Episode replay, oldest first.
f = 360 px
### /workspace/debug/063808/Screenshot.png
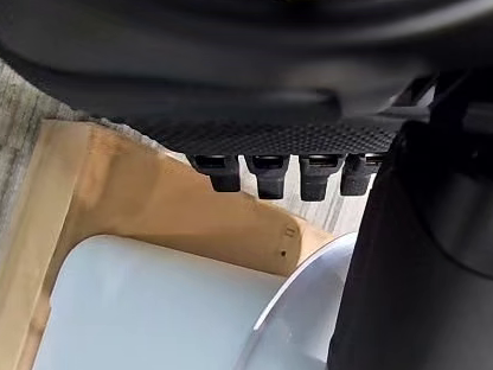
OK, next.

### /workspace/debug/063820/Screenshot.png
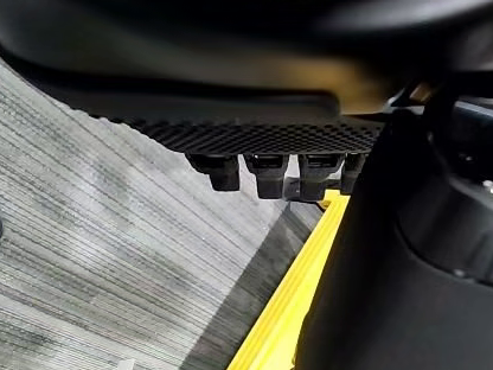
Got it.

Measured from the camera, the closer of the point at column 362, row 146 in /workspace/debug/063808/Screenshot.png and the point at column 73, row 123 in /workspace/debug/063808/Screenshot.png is the point at column 362, row 146 in /workspace/debug/063808/Screenshot.png.
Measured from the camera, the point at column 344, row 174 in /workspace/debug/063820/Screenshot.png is 14.6 centimetres away.
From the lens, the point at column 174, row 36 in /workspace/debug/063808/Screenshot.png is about 5.5 centimetres away.
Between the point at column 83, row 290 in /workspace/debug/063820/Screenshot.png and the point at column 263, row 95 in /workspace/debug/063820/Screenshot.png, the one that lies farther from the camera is the point at column 83, row 290 in /workspace/debug/063820/Screenshot.png.
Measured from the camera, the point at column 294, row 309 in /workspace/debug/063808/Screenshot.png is 13.4 centimetres away.
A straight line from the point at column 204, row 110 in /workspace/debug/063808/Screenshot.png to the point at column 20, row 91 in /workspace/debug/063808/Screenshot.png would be 45.7 centimetres long.
